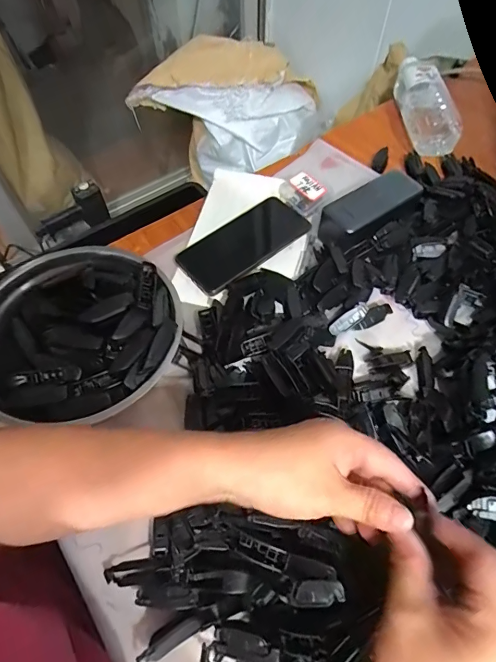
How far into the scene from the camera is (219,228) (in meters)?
0.514

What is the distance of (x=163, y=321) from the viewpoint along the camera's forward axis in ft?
1.288

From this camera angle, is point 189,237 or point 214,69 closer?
point 189,237

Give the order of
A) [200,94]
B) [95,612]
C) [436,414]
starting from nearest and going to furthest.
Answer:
1. [95,612]
2. [436,414]
3. [200,94]

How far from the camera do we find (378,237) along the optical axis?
48.2 cm

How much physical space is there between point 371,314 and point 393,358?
54 mm

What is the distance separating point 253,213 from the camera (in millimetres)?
522

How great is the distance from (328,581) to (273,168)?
1.696 feet

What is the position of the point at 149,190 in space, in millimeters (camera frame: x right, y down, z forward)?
(-319, -453, 1283)

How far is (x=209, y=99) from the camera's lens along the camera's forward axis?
3.305 feet

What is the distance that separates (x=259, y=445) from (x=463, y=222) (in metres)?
0.430

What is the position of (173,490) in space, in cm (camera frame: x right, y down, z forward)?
(-4.7, 10.0, 24.9)

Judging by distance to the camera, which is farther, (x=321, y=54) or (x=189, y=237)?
(x=321, y=54)

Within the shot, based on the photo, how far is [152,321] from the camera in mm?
394

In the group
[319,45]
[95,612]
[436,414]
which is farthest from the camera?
[319,45]

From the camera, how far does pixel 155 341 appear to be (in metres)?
0.371

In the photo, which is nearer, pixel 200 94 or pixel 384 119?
pixel 384 119

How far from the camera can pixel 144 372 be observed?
36.7 cm

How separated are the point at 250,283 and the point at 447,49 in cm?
82.1

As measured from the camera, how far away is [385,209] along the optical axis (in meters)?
0.484

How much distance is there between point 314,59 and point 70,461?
131.3 cm

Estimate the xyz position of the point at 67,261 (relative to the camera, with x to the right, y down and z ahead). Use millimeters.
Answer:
(-197, -75, 434)

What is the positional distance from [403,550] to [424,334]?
0.274 metres
